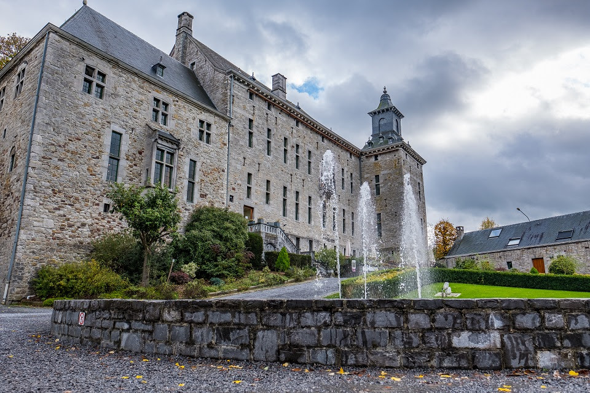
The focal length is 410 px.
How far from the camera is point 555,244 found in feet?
98.7

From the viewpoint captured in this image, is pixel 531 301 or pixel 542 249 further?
pixel 542 249

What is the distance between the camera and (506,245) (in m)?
33.5

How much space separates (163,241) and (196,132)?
27.8ft

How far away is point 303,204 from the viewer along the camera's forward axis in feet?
102

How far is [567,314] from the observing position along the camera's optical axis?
446 centimetres

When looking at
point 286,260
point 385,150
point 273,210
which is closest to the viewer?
point 286,260

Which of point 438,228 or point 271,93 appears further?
point 438,228

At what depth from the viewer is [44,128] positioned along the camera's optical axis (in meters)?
16.2

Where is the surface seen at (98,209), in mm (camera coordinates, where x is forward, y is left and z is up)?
(17531, 8473, -568)

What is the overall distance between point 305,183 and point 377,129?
14.7 metres

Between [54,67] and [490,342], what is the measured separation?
18684 millimetres

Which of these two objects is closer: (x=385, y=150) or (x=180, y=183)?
(x=180, y=183)

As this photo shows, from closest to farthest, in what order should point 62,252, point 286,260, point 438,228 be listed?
point 62,252
point 286,260
point 438,228

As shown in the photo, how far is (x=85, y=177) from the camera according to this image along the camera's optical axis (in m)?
17.3

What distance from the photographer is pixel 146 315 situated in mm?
5859

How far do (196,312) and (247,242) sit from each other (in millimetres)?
15469

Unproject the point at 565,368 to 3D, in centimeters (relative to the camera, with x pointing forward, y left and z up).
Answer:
(437, -289, -184)

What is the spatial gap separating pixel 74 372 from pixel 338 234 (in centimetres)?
3004

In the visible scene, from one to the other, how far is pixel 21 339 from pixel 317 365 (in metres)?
5.46

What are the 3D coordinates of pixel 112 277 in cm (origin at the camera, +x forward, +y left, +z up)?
(1455, 653, -289)

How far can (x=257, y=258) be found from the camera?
69.0 feet

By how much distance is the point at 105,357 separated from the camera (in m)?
5.66
